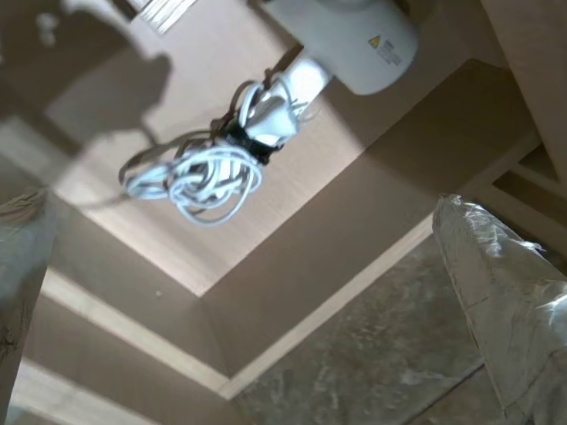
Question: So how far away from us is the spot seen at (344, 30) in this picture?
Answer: It's about 396 mm away.

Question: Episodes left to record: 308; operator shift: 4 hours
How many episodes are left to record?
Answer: There are 308 episodes left to record.

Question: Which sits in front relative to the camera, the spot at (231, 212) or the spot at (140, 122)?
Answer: The spot at (140, 122) is nearer.

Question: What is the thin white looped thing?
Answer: A coiled cable

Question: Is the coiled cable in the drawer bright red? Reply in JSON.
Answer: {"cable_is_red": false, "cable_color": "white"}

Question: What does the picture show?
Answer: A gripper is held over an open wooden drawer containing a bundled white cable and a white object with a yellow warning label.

